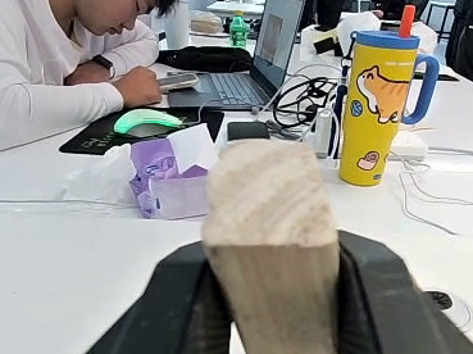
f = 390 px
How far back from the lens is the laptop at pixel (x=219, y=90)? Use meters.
approximately 0.95 meters
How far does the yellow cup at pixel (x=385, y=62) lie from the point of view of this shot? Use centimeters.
approximately 51 centimeters
